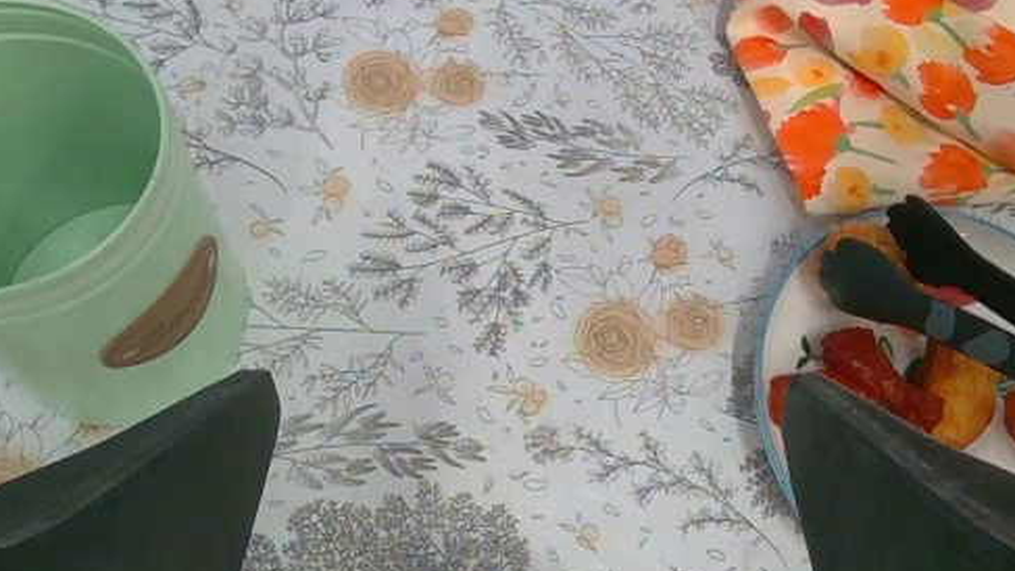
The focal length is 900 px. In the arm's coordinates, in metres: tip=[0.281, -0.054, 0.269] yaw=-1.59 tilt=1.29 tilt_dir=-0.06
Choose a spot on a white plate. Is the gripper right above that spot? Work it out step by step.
White plate: at (801, 317)
Spot straight below the gripper: (453, 562)
Error right in the image ≈ 0.165 m
Error up in the image ≈ 0.117 m
Image right, in the arm's axes = (cos(yaw), sin(yaw)) = (cos(-1.59), sin(-1.59)) = (-0.019, -1.000)
Image up, in the arm's axes = (-sin(yaw), cos(yaw)) = (1.000, -0.019)
Move = error right × image right + error up × image up = 0.165 × (-0.019, -1.000) + 0.117 × (1.000, -0.019) = (0.114, -0.167) m
Goal = tip + move = (0.281, -0.054) + (0.114, -0.167) = (0.395, -0.221) m
Distance to move = √(0.114² + (-0.167)²) = 0.202 m
Lined up (within 0.02 m)? 0.202 ≥ 0.02, so no
